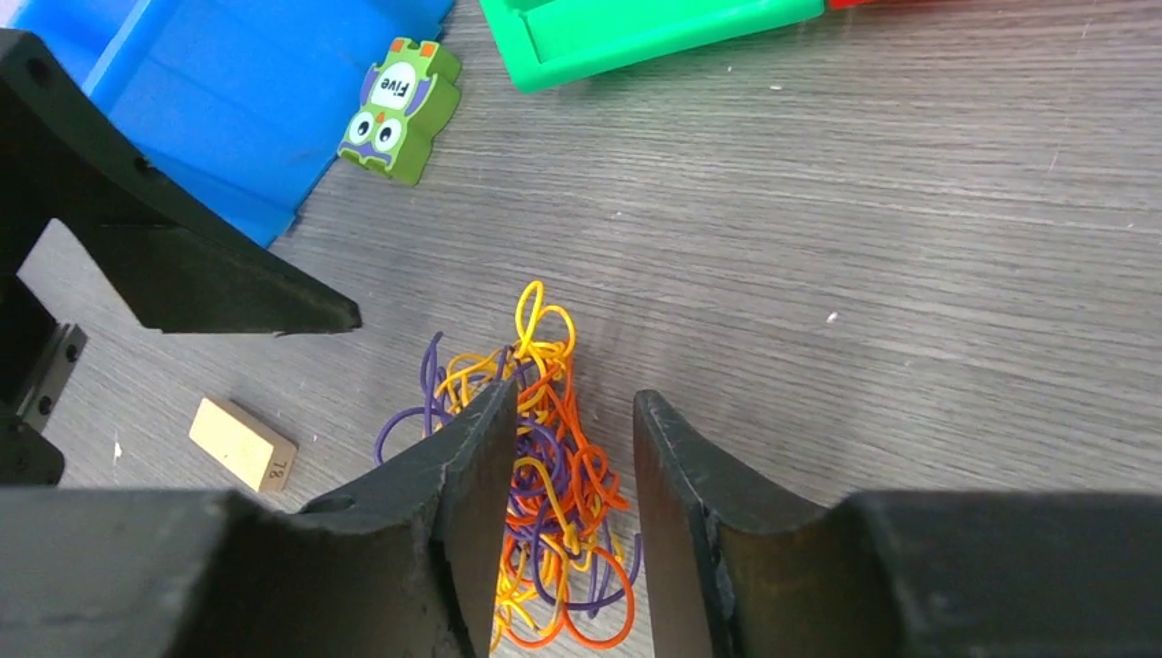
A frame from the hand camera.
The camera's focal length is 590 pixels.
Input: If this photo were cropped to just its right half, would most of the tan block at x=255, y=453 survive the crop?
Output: no
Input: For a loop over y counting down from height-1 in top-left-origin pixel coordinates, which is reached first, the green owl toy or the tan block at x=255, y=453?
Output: the tan block
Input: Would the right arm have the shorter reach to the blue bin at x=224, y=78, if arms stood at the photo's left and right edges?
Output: no
